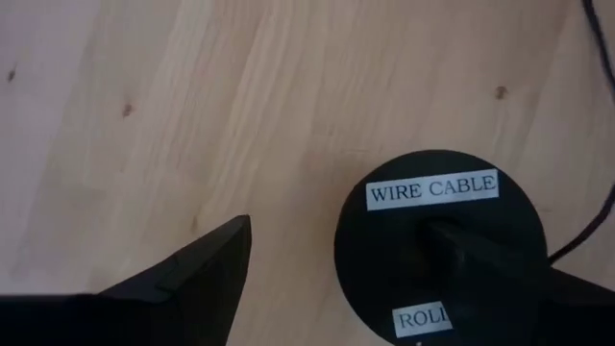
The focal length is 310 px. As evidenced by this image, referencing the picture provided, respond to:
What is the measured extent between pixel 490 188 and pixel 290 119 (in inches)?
3.33

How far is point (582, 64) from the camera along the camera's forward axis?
0.127 metres

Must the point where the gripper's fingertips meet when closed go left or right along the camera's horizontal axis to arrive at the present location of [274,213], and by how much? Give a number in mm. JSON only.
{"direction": "left", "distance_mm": 26}

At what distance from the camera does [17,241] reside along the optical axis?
15.7 centimetres

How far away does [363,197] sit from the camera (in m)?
0.112

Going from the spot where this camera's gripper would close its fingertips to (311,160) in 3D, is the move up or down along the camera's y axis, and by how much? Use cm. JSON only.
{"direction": "up", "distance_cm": 2.6}

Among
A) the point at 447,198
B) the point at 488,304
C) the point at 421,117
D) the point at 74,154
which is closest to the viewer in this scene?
the point at 488,304

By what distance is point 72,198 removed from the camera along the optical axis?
154 mm

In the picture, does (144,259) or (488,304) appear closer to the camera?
(488,304)

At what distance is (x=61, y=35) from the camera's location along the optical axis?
0.520ft

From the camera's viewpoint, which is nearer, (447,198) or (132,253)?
(447,198)

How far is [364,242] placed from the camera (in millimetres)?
113

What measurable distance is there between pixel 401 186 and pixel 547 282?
0.053 meters

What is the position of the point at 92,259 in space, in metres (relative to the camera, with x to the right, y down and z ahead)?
(-0.107, 0.041, 0.152)

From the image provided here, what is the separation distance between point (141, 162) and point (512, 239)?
160 millimetres

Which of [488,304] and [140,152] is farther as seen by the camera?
[140,152]

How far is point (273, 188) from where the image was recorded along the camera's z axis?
14.1 cm

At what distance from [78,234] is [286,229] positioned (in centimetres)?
10.6

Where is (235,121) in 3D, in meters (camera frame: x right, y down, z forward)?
(-0.034, -0.025, 0.145)

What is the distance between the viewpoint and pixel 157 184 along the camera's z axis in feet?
0.488

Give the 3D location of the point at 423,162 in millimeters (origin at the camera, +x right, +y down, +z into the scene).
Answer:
(40, -4, 109)

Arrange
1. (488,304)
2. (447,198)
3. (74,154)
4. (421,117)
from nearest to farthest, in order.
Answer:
(488,304)
(447,198)
(421,117)
(74,154)

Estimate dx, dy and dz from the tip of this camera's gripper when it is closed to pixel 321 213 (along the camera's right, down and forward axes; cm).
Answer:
(-0.5, -0.2, 2.9)

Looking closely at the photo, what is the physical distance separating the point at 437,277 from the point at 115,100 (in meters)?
0.162

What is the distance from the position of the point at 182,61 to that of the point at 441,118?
12.3 centimetres

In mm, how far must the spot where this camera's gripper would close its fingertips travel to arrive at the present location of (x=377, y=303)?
31

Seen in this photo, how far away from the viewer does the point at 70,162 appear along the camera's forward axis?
15.5cm
